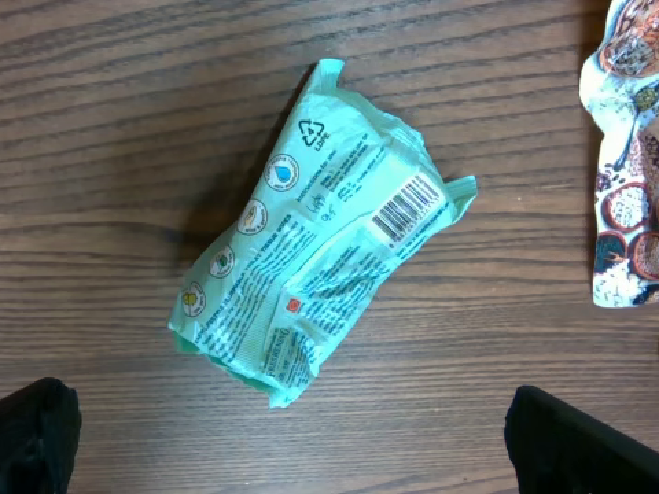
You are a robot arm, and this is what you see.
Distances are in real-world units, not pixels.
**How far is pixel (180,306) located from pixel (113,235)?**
5.0 centimeters

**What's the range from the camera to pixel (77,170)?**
17.1 centimeters

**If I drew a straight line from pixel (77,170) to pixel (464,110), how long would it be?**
15.7 centimeters

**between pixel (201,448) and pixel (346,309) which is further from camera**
pixel (201,448)

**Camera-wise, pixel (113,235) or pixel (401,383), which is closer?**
pixel (113,235)

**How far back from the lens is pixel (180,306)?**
16.3 centimeters

